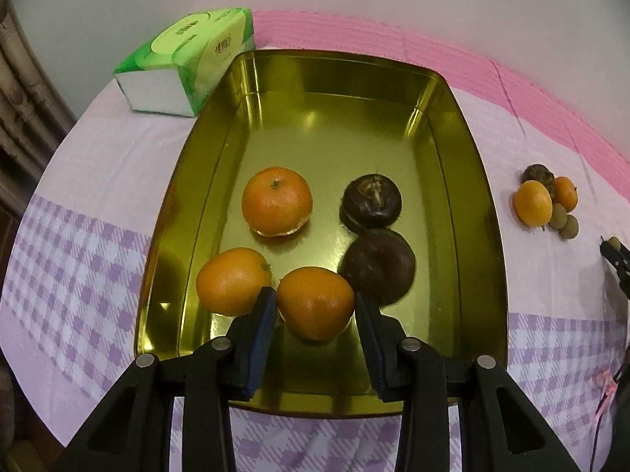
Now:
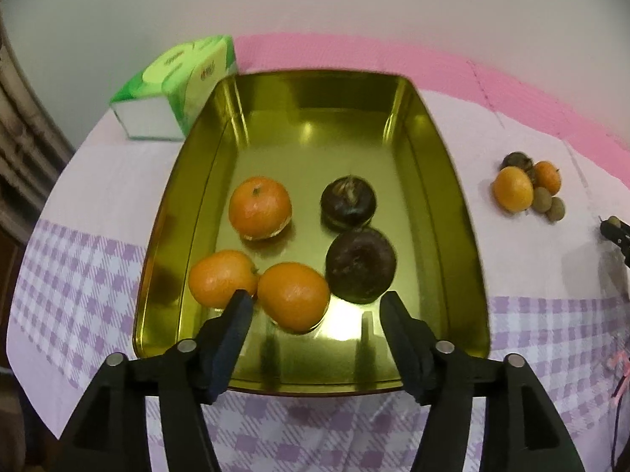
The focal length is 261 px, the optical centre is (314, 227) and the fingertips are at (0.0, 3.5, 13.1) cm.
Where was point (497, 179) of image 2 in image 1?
[518, 191]
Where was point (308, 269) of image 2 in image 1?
[333, 274]
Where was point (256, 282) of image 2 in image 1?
[273, 285]
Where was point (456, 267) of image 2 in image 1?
[474, 279]
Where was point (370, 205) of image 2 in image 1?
[395, 208]
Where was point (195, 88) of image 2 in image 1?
[208, 61]
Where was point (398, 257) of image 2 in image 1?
[417, 264]
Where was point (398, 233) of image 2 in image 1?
[415, 237]
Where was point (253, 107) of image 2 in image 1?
[271, 87]
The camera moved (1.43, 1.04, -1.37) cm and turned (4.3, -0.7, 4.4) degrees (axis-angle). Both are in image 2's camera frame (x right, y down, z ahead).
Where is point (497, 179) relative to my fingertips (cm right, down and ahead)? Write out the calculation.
In image 1: (518, 191)
Lens distortion: too large to triangulate
Depth by eye ≈ 18.5 cm
Right of the camera ≈ 16.0 cm
Down from the camera ≈ -4.2 cm
From the fingertips = (right, down, depth) - fingertips = (16.0, -4.2, 18.5) - (0.0, 3.5, 13.1) = (16.0, -7.7, 5.4) cm
Would the fingertips close on that exact spot? no
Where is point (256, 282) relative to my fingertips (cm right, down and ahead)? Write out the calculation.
In image 1: (273, 285)
Lens distortion: small
Corrected for the turn = (273, 285) rotated by (-4.3, 0.7, -4.4) degrees = (281, 309)
Parallax in y = 309 - 282 = 27 px
Pixels from centre = 309 - 227 = 82 px
Depth = (focal length * move down - pixels from centre * move ahead) / parallax = (261 * 1.04 - 82 * (-1.37)) / 27 = (271.44 - (-112.34)) / 27 = 383.78 / 27 = 14.2 cm
Right of the camera ≈ -3.3 cm
Down from the camera ≈ 3.1 cm
From the fingertips = (right, down, depth) - fingertips = (-3.3, 3.1, 14.2) - (0.0, 3.5, 13.1) = (-3.3, -0.4, 1.1) cm
Would the fingertips close on that exact spot? maybe
